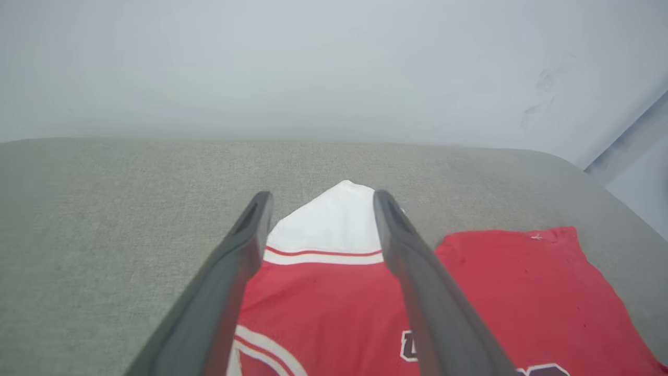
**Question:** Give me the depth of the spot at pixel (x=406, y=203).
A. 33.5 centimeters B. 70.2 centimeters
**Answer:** A.

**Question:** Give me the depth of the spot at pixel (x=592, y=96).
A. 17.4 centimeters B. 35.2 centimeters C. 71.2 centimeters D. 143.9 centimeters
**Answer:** C.

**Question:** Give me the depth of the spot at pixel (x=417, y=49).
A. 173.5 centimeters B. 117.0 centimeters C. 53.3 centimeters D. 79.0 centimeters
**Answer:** C.

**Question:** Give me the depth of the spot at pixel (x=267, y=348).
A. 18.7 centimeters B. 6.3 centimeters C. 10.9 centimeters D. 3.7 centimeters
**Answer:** A.

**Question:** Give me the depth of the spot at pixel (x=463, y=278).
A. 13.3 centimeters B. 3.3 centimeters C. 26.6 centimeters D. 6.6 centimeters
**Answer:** C.

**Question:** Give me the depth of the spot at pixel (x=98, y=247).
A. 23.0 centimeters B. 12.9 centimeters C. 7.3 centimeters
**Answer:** A.

